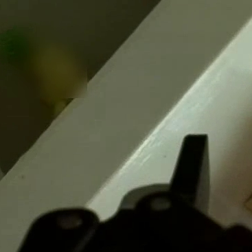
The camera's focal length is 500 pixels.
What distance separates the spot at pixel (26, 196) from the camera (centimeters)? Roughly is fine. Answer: Roughly 31 centimeters.
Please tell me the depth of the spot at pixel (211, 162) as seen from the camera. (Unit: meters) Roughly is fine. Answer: It's 0.30 meters away.
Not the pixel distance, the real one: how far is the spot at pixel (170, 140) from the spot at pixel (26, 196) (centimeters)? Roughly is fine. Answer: Close to 9 centimeters.
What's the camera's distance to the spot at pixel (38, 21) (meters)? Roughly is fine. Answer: 0.63 meters, roughly.
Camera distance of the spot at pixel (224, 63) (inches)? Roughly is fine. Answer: Estimated at 10 inches.
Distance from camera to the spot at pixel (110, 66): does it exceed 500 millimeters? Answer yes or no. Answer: No
